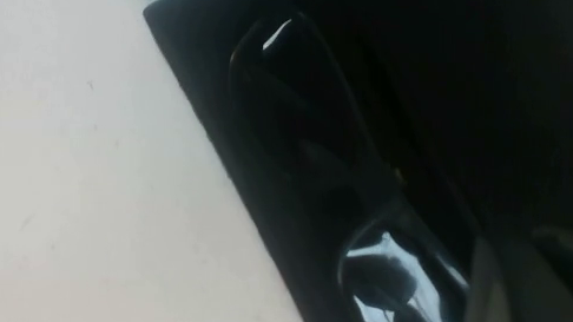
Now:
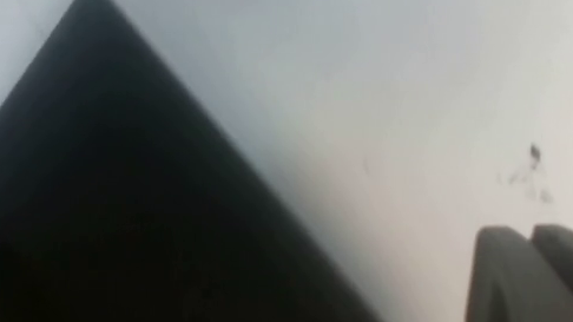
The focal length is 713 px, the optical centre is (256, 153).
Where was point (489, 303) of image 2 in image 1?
on the gripper
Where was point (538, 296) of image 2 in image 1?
on the gripper
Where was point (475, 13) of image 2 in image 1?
out of view
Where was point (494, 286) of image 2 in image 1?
on the gripper
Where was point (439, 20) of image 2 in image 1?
out of view
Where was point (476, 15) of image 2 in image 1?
out of view
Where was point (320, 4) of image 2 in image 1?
out of view
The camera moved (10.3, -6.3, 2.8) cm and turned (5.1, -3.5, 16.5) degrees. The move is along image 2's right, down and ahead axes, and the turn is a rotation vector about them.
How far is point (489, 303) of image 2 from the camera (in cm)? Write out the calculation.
Same point in image 1: it moves with the camera, so can't triangulate
Depth by eye ≈ 10.7 cm
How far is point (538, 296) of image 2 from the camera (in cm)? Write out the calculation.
Same point in image 1: it moves with the camera, so can't triangulate
Depth by eye ≈ 9.1 cm
